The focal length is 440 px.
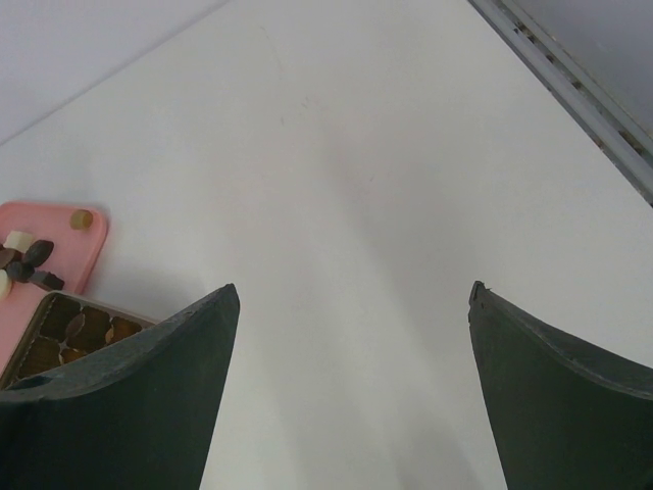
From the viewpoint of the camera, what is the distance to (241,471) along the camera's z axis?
37.5 centimetres

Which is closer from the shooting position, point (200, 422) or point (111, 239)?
point (200, 422)

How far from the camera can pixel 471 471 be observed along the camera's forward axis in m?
0.310

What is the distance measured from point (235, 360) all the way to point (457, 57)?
377mm

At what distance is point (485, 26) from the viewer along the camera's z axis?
0.451 metres

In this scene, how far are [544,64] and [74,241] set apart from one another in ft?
1.873

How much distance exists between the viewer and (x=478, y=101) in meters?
0.421

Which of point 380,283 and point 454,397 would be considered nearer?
point 454,397

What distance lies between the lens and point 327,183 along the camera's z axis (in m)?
0.451

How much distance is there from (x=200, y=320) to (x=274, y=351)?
0.299 m

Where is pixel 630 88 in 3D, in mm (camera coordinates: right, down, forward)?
(283, -146, 387)

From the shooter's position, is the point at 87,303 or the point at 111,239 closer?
the point at 87,303

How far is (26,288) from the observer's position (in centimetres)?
55.9

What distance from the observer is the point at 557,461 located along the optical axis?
0.082 metres

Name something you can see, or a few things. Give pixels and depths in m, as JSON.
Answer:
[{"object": "tin", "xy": [73, 327], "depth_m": 0.448}]

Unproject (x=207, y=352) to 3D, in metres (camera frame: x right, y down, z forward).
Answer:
(-0.031, 0.029, 0.119)

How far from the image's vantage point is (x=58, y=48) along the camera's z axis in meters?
0.618

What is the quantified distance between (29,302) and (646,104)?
696 millimetres
